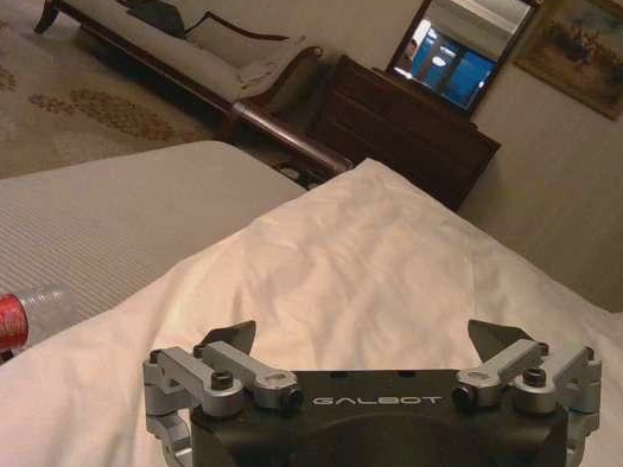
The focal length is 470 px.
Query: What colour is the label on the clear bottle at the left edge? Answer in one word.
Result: Red
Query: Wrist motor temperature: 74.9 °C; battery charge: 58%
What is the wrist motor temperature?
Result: The wrist motor temperature is 74.9 °C.
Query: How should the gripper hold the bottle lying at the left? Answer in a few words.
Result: Gently, without crushing it
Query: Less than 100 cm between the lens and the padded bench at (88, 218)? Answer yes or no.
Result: Yes.
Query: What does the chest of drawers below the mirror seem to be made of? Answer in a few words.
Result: Dark wood
